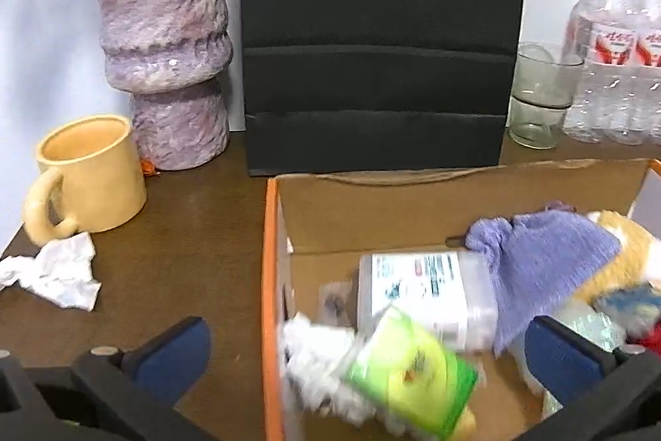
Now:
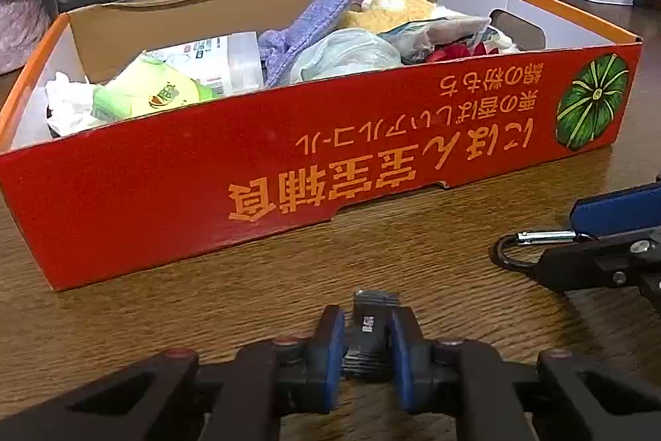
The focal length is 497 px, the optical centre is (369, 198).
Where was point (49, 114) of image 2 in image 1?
[287, 359]
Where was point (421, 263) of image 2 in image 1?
out of view
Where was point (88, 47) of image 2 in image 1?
[296, 213]
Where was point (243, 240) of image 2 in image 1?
out of view
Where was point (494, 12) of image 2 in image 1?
out of view
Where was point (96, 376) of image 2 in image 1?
out of view
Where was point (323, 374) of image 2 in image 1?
out of view
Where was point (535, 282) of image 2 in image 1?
out of view
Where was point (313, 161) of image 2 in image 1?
out of view
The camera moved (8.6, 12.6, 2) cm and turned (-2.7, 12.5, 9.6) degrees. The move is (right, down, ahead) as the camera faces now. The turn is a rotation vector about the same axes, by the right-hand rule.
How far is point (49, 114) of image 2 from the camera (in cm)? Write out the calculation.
Same point in image 1: (287, 359)
Lens distortion: too large to triangulate
Estimated depth ≈ 22.0 cm
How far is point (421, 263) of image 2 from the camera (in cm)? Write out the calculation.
Same point in image 1: out of view, so can't triangulate
Estimated depth ≈ 20.7 cm
